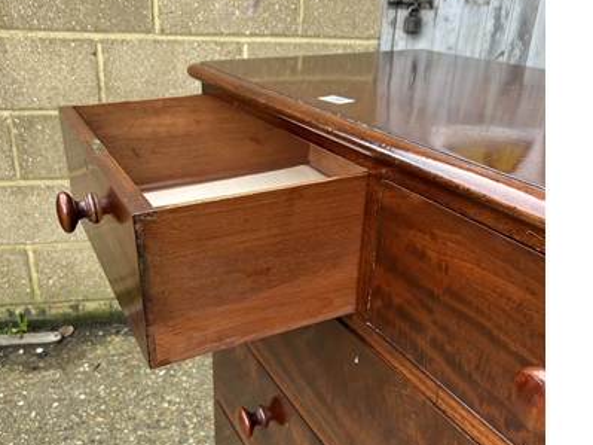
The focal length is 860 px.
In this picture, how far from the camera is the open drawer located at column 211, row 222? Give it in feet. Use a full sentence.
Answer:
The image puts the open drawer located at column 211, row 222 at a depth of 3.4 feet.
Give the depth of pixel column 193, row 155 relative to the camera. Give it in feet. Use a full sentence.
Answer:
Pixel column 193, row 155 lies at roughly 4.8 feet from the camera.
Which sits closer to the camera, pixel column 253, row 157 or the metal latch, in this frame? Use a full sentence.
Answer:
Of pixel column 253, row 157 and the metal latch, nearest the camera position is pixel column 253, row 157.
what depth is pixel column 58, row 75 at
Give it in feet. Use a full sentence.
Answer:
From where the picture was taken, pixel column 58, row 75 is about 8.2 feet away.
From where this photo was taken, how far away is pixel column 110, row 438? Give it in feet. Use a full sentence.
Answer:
From the viewpoint of this photo, pixel column 110, row 438 is 7.8 feet away.
